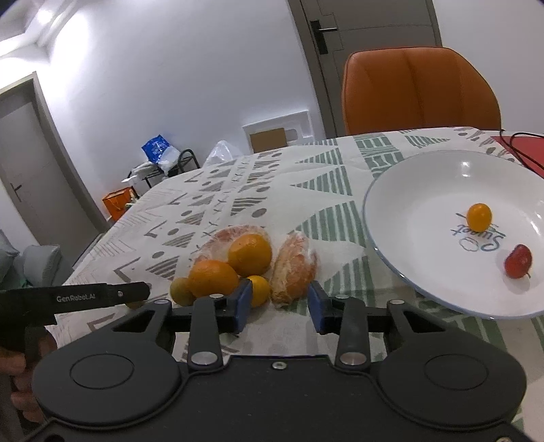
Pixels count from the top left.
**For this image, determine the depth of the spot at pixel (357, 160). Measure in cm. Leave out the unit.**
33.0

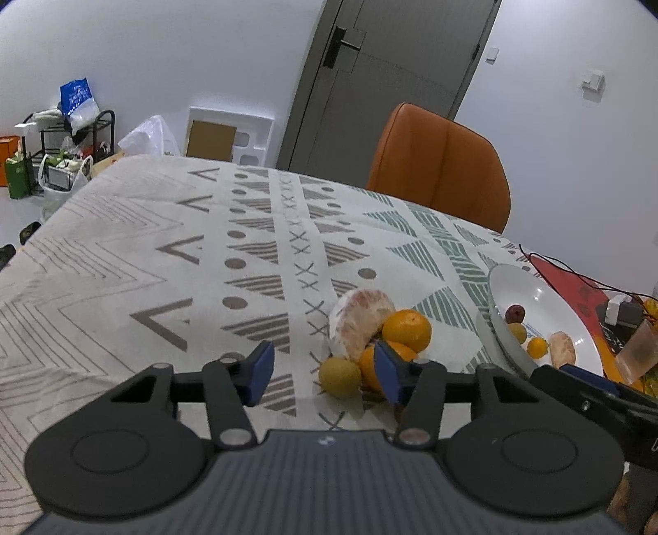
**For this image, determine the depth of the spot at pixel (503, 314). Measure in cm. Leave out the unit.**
32.4

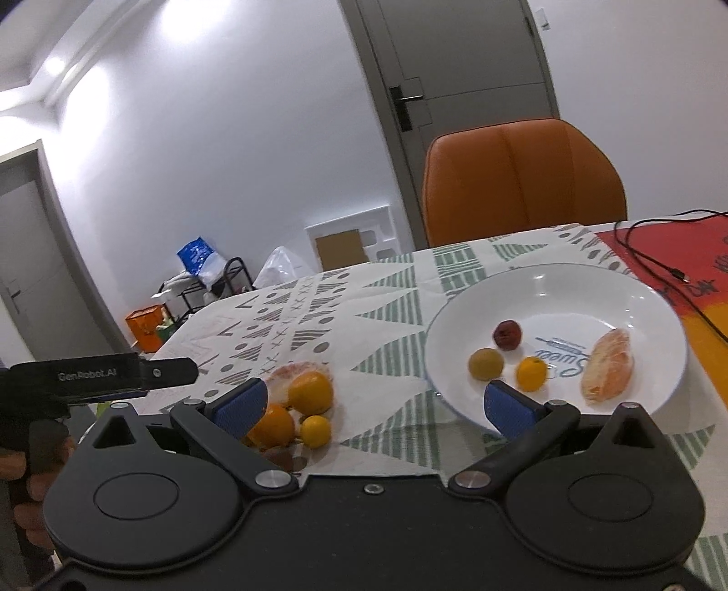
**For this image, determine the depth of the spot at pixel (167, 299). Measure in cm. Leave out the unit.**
186.7

